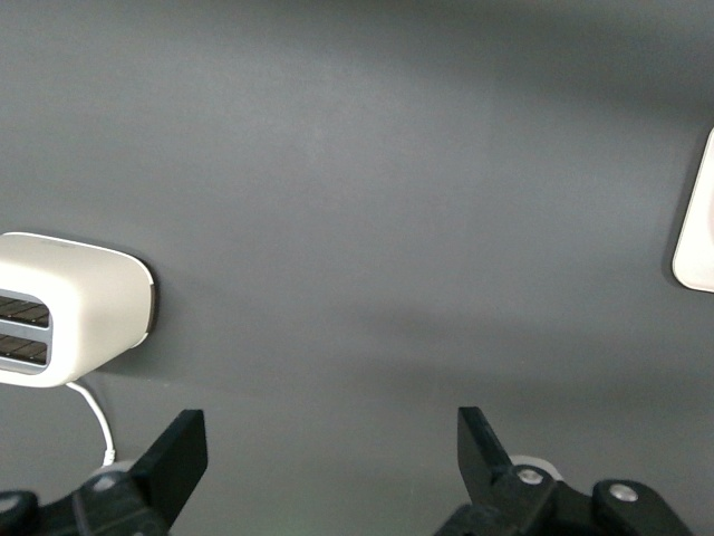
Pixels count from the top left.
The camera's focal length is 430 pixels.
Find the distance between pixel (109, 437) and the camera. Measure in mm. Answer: I'd say 631 millimeters.
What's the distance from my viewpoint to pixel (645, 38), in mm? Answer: Close to 514 millimeters.
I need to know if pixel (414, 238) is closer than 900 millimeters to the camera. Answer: yep
